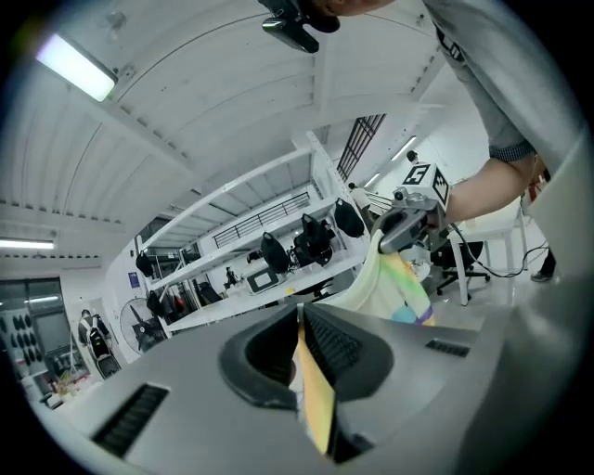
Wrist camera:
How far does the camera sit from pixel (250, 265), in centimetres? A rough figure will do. Estimated at 109 centimetres.
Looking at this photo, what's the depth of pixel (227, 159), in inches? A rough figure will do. I'd say 64 inches.
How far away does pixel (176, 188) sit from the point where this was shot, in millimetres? 1646 millimetres.
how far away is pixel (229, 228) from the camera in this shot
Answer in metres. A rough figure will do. Maybe 6.53 metres.
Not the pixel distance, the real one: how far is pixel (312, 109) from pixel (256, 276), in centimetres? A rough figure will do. Close to 217 centimetres.
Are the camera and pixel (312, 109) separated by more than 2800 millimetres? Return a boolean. false
